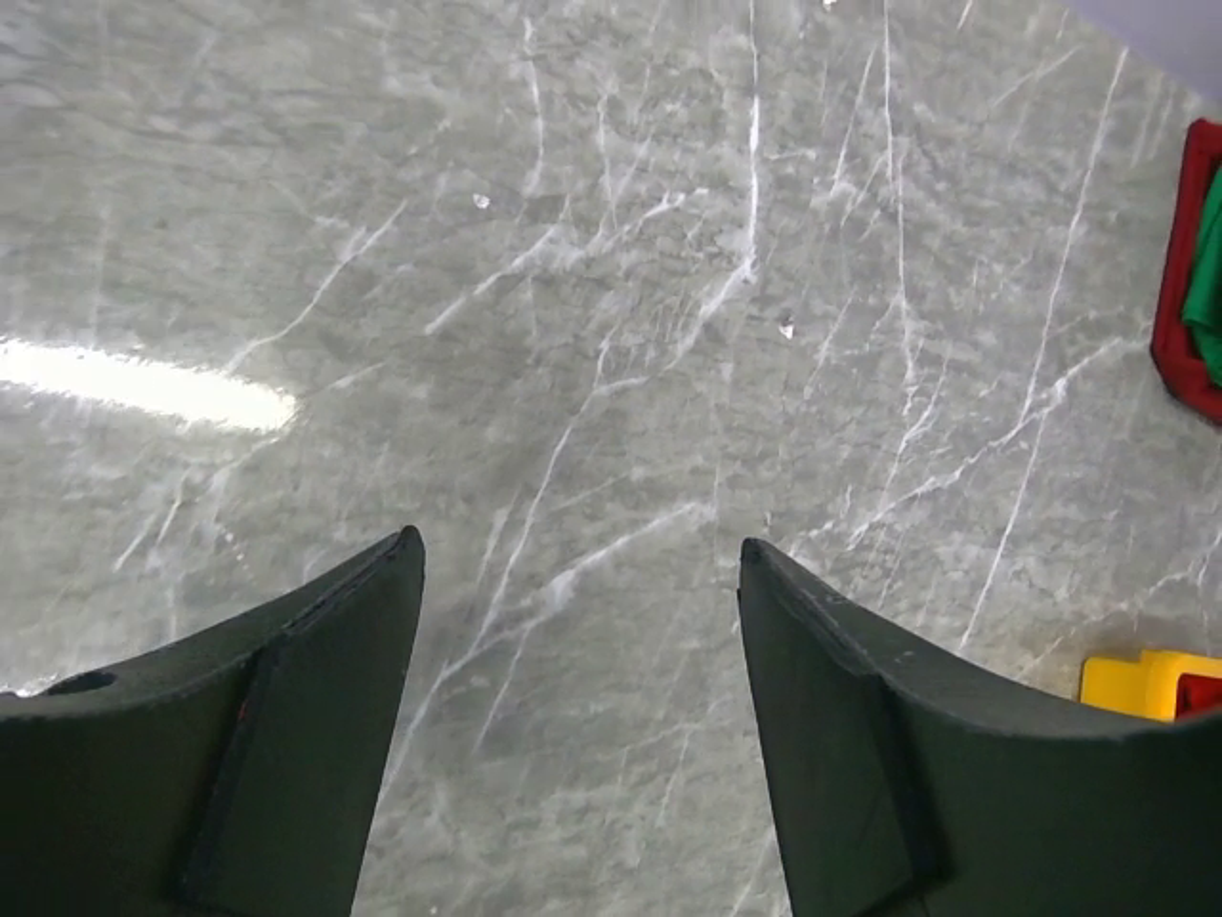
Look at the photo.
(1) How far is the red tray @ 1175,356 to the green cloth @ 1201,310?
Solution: Roughly 3.5 cm in a straight line.
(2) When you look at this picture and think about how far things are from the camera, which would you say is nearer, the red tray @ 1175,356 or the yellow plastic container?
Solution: Closer: the yellow plastic container
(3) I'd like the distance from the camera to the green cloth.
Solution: It's about 53.2 cm away.
